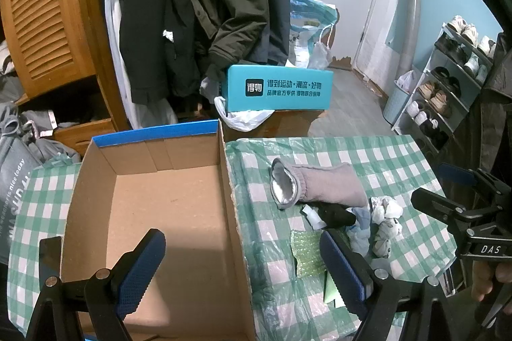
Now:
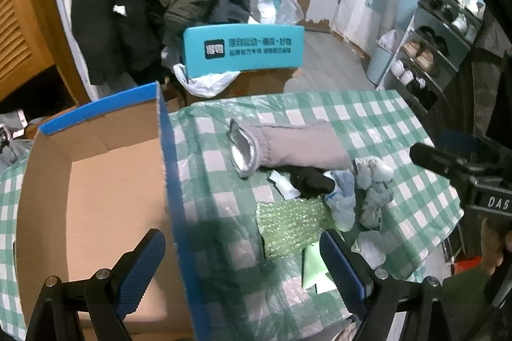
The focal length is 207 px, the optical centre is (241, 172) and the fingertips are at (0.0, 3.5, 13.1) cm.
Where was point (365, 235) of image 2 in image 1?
[376, 261]
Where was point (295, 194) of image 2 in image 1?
[322, 225]
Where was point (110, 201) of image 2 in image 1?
[157, 218]
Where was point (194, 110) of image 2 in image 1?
[239, 146]
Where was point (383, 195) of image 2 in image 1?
[393, 229]
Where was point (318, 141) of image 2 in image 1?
[343, 181]
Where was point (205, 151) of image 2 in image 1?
[250, 183]
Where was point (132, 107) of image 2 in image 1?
[191, 137]
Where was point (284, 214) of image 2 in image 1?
[313, 241]
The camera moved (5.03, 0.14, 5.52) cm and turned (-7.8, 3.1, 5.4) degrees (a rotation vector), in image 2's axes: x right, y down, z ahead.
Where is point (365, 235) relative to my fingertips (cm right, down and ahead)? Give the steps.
Match in image 1: (376, 261)
Lens distortion: too large to triangulate
Estimated depth ≈ 24.5 cm
Right of the camera ≈ 17.4 cm
Down from the camera ≈ 8.9 cm
Offset = (right, down, depth) - fingertips = (17.4, 8.9, 24.5) - (0.0, 3.5, 13.1) = (17.4, 5.4, 11.4) cm
Between the fingers? no
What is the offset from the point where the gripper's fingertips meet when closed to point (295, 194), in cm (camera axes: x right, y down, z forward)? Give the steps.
Match in image 1: (322, 225)
Lens distortion: too large to triangulate
Estimated depth ≈ 29.5 cm
Right of the camera ≈ 7.9 cm
Down from the camera ≈ 3.3 cm
Offset = (right, down, depth) - fingertips = (7.9, 3.3, 29.5) - (0.0, 3.5, 13.1) = (7.9, -0.2, 16.4) cm
Between the fingers? no
